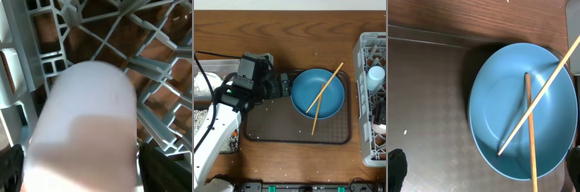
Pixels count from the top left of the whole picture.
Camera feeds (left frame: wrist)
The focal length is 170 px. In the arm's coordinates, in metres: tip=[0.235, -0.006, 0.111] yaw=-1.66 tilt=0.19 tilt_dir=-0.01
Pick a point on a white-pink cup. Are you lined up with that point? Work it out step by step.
White-pink cup: at (89, 106)
Spot straight below the gripper: (79, 100)
Gap right in the image: about 0.006 m
Gap up in the image: about 0.030 m, after correcting for the viewing angle (in raw pixels, the point is below the landing spot)
Image right, in the arm's axes = (cos(yaw), sin(yaw)) = (cos(-1.66), sin(-1.66)) = (-0.089, -0.996)
Image up, in the arm's axes = (-sin(yaw), cos(yaw)) = (0.996, -0.089)
Move = gap right * image right + gap up * image up = 0.006 * (-0.089, -0.996) + 0.030 * (0.996, -0.089) = (0.029, -0.009) m
Goal = tip + move = (0.235, -0.006) + (0.029, -0.009) = (0.264, -0.015) m
Length of the move = sqrt(0.029^2 + (-0.009)^2) = 0.030 m
Lined up (within 0.02 m)? 0.030 >= 0.02, so no
